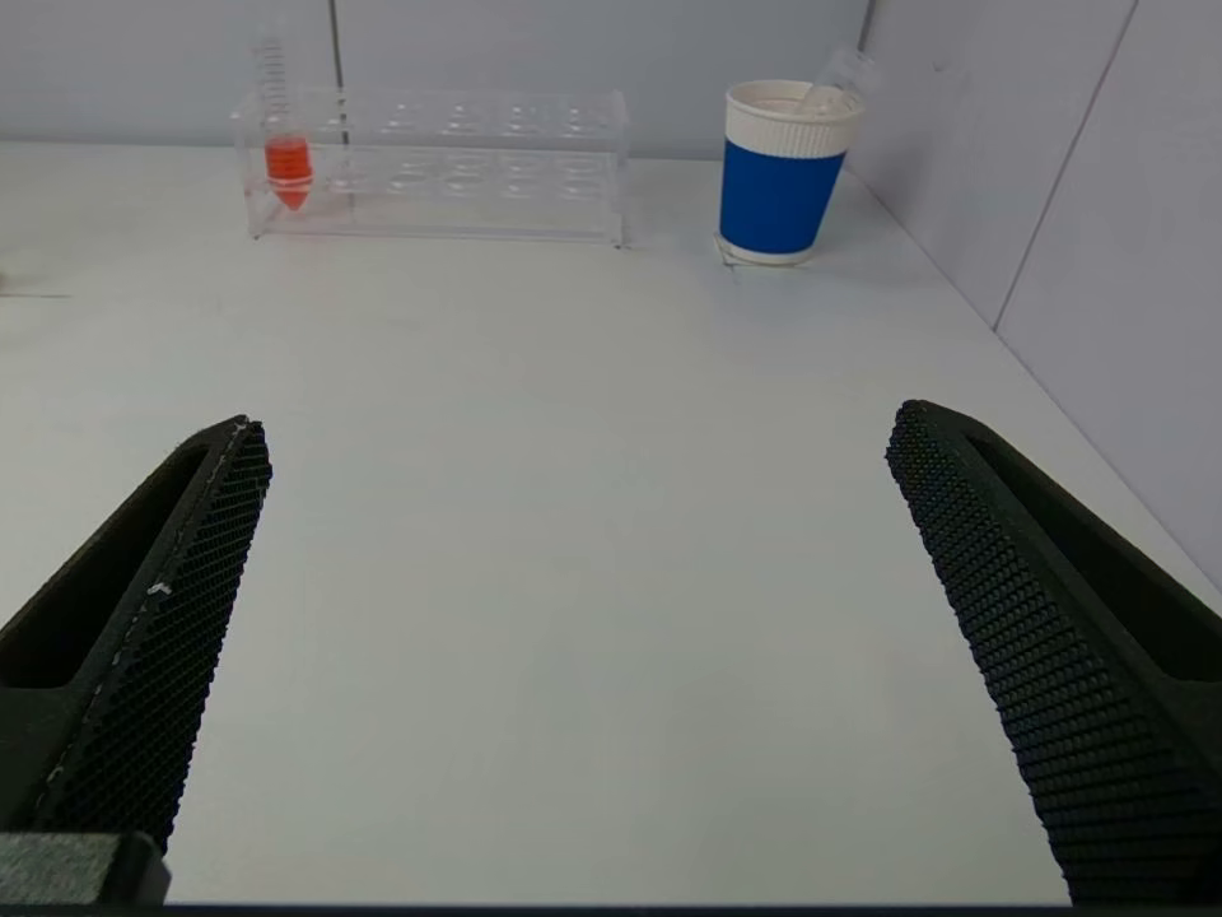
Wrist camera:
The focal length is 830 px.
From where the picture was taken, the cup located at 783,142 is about 45.3cm away.
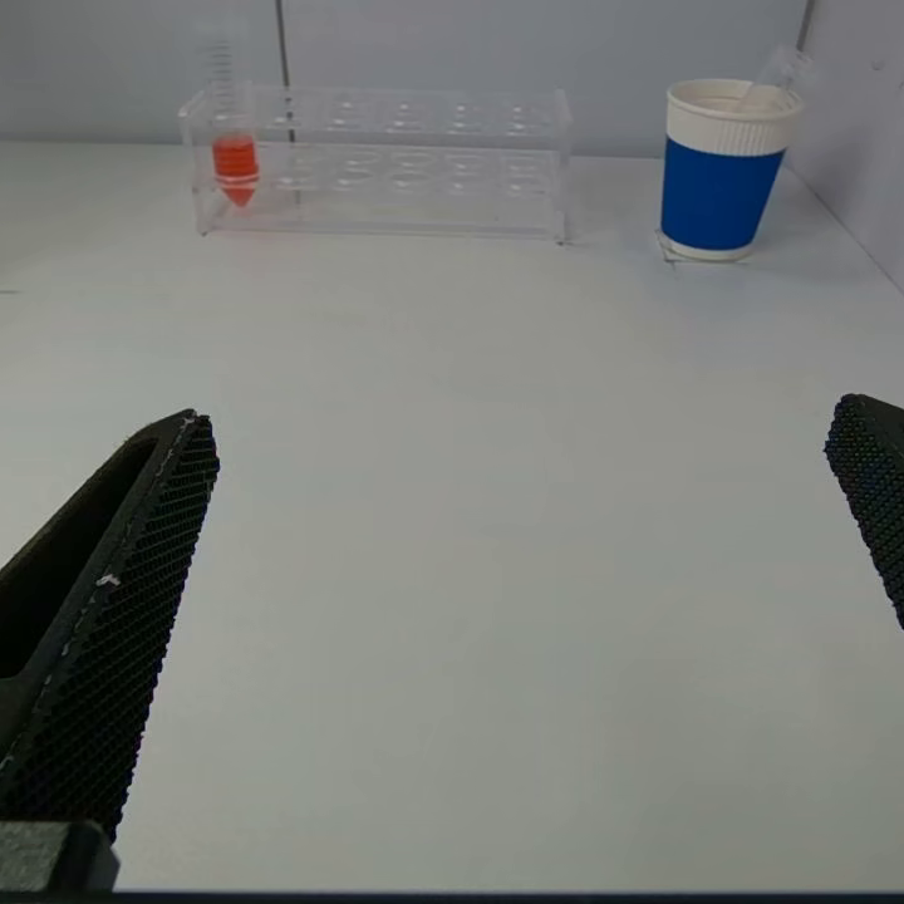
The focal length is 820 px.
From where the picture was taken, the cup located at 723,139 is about 45.3cm away.
